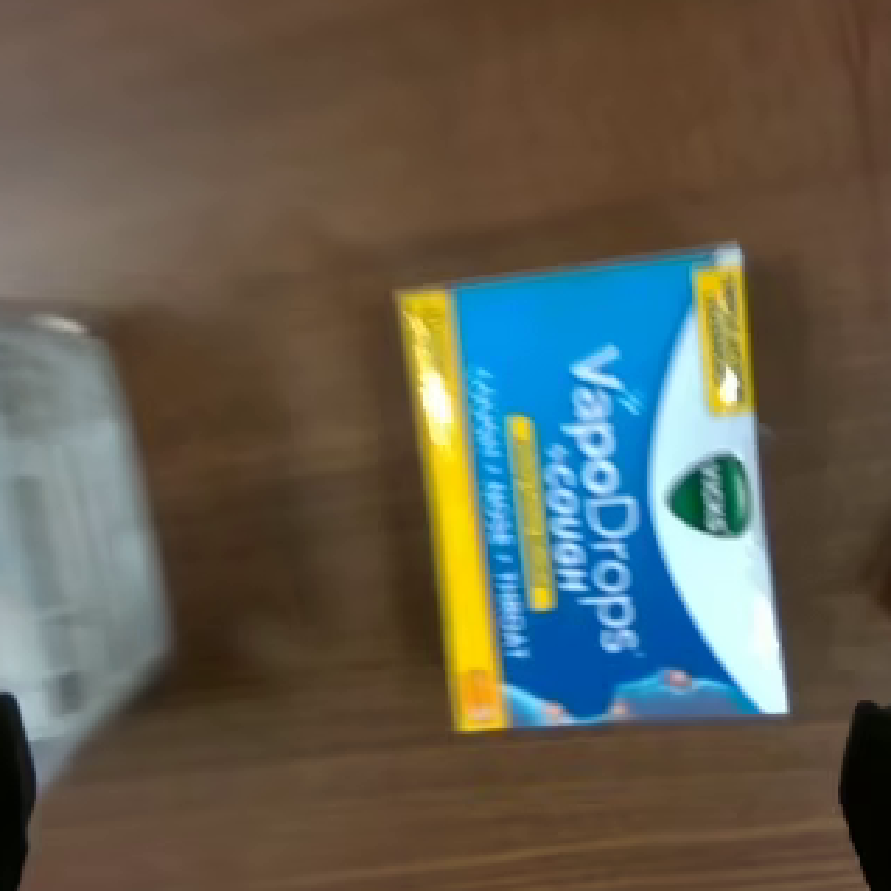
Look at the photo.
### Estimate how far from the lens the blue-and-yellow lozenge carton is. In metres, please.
Approximately 0.213 meters.

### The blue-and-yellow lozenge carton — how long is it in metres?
Approximately 0.109 meters.

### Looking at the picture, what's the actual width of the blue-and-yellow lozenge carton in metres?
Approximately 0.077 meters.

